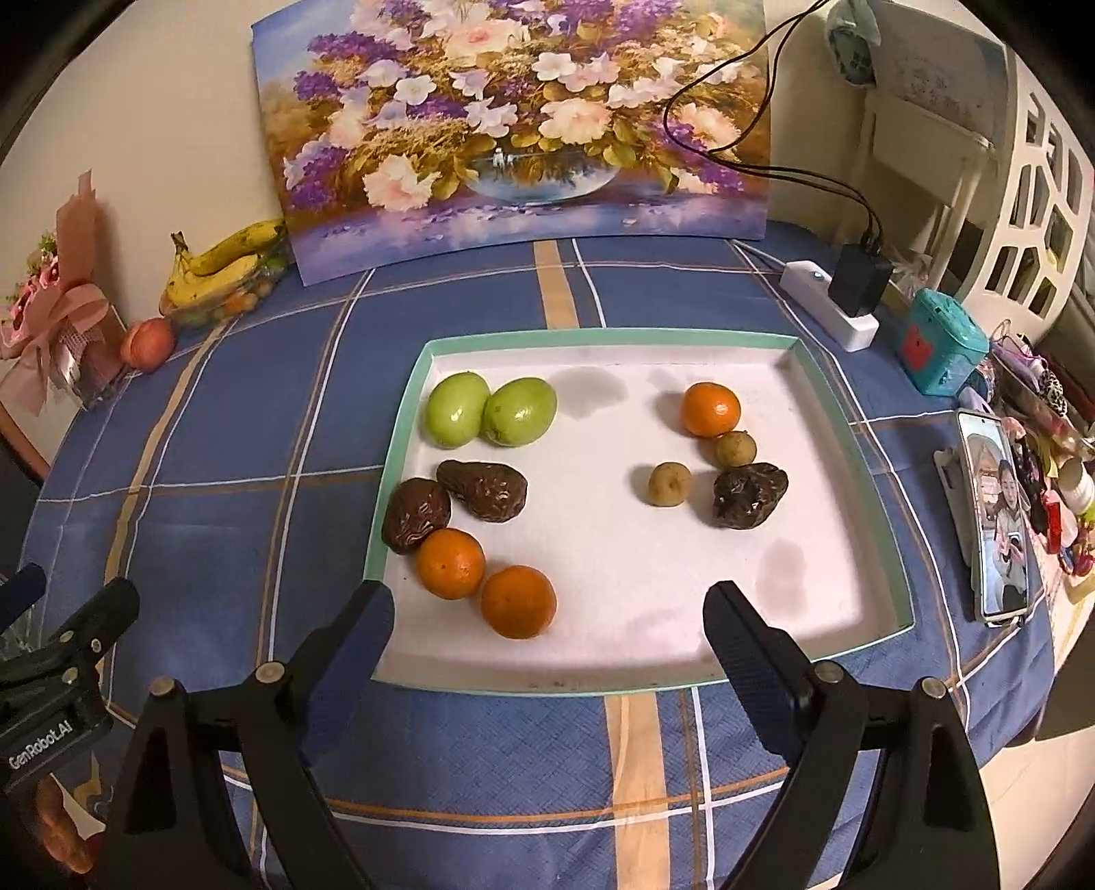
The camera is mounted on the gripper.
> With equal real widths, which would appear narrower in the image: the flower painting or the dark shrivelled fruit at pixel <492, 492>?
the flower painting
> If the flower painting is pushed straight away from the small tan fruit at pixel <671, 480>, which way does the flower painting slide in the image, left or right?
left
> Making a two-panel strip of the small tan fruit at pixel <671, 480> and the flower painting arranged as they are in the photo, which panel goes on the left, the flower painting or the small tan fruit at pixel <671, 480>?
the flower painting
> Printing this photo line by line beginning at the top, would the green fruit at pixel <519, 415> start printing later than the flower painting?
yes
